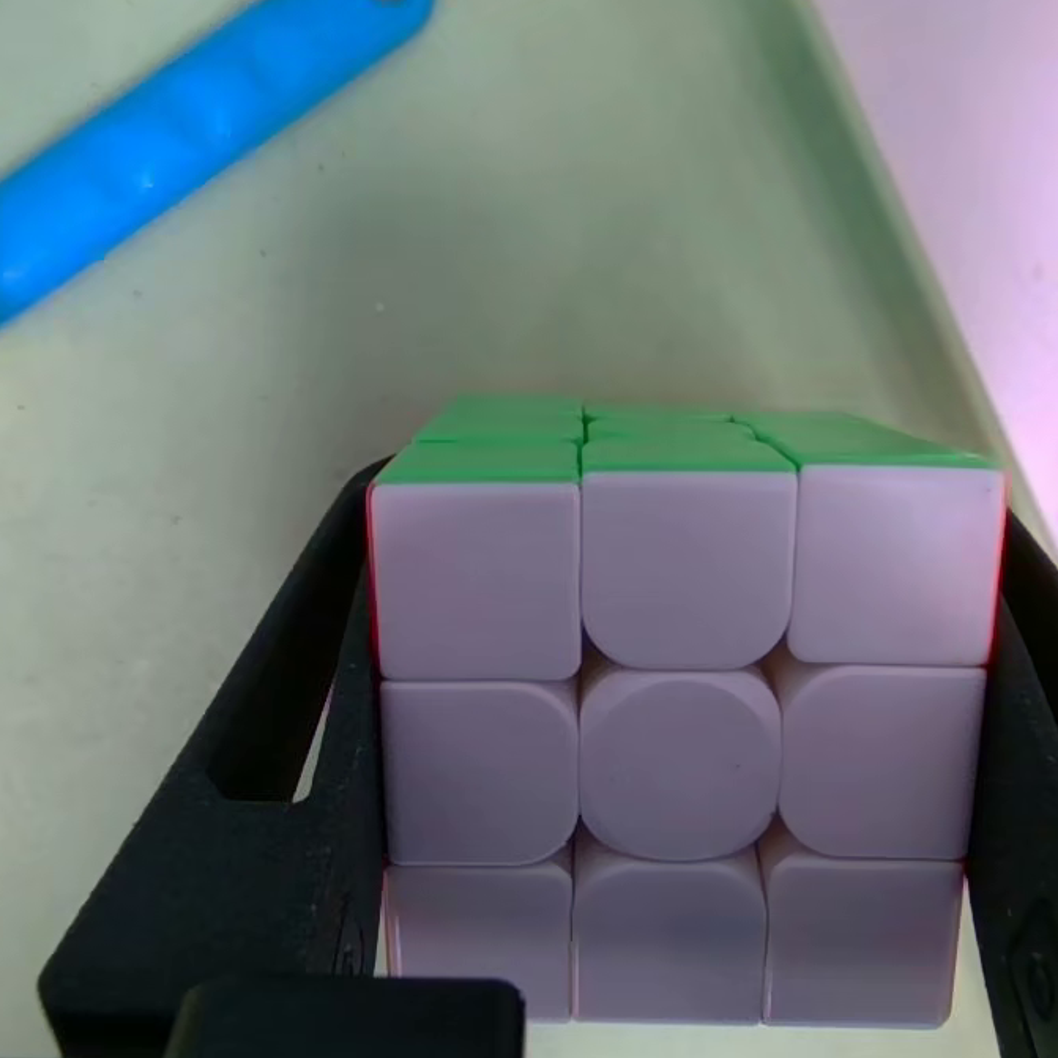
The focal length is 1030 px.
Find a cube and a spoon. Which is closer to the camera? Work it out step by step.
Cube: at (678, 699), depth ≈ 10.1 cm
Spoon: at (24, 226), depth ≈ 13.0 cm
Compare the depths: 10.1 < 13.0
Closer: cube
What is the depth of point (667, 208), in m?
0.15
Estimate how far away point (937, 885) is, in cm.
10.7
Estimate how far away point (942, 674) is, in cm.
10.2
